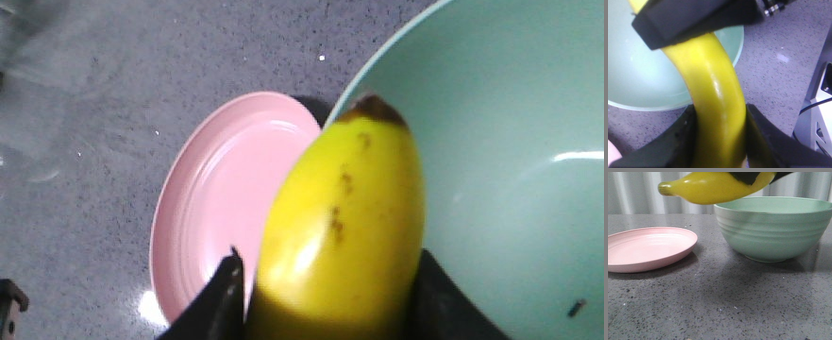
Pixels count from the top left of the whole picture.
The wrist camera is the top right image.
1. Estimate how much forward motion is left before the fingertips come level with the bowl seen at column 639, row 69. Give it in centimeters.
14.6 centimeters
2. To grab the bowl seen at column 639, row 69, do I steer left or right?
Left
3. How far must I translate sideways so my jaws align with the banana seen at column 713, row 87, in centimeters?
Left 0.3 centimeters
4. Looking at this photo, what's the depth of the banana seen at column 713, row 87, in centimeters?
9.2 centimeters
